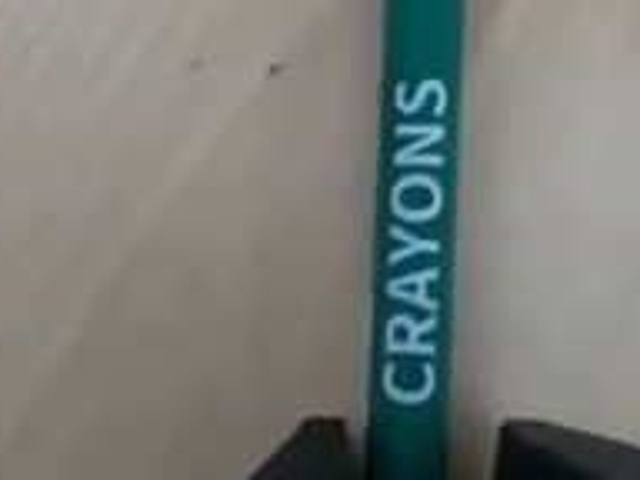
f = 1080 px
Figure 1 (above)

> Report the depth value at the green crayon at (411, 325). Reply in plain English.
Depth: 9.7 cm.
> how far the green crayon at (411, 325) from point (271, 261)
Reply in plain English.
1.6 cm or so.
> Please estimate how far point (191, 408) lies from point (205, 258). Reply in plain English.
~1.5 cm
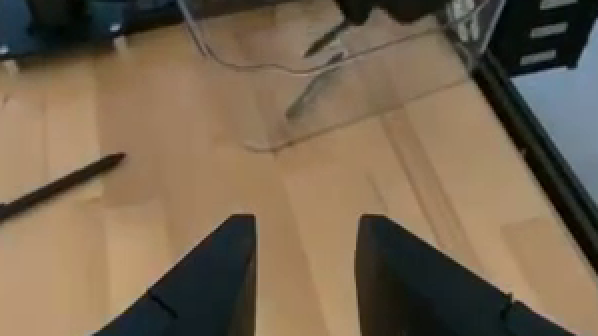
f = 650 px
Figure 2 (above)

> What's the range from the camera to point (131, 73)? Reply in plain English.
Roughly 60.1 cm.
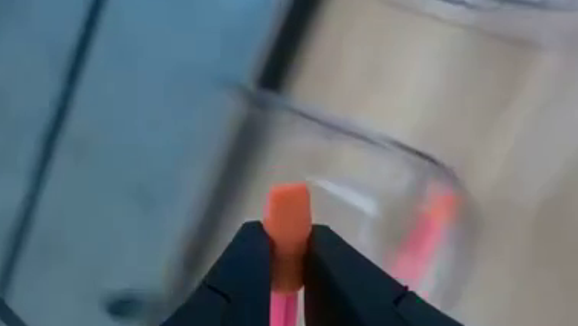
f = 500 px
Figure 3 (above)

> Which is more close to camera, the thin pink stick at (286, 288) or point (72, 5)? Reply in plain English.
the thin pink stick at (286, 288)
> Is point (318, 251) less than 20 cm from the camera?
Yep.
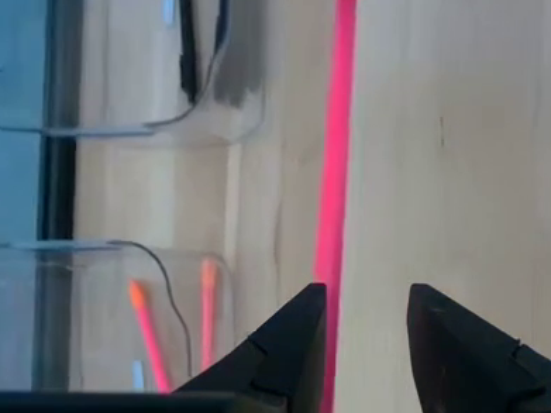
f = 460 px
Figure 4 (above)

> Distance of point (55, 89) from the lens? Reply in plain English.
Roughly 43.3 cm.
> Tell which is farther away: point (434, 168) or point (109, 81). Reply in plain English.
Point (109, 81) sits farther back.
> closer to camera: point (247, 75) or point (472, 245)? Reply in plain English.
Point (472, 245) is in front.
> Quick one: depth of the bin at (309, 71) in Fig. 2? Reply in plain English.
Close to 58.9 cm.
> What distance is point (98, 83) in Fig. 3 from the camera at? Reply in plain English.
The depth is 175.0 cm.
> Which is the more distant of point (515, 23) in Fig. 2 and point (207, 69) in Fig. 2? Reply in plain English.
That would be point (515, 23) in Fig. 2.
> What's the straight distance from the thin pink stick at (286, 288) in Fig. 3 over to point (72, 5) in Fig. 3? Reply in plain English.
About 205.2 cm, straight-line.
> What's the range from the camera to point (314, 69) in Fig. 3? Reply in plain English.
37.0 cm from the camera.
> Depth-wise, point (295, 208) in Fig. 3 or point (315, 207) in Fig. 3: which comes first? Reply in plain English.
Point (295, 208) in Fig. 3 is closer to the camera.
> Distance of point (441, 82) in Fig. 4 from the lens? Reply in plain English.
Its depth is about 32.9 cm.
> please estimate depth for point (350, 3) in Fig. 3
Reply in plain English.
36.0 cm from the camera.
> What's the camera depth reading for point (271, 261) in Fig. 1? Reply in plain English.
Close to 10.4 cm.
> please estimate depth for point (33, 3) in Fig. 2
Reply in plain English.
Maybe 59.2 cm.
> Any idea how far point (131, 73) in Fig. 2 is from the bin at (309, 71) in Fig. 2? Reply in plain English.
approx 16.8 cm
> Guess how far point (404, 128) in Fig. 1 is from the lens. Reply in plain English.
About 9.7 cm.
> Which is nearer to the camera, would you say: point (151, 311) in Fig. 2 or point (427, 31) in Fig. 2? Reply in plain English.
Pretty sure it's point (151, 311) in Fig. 2.
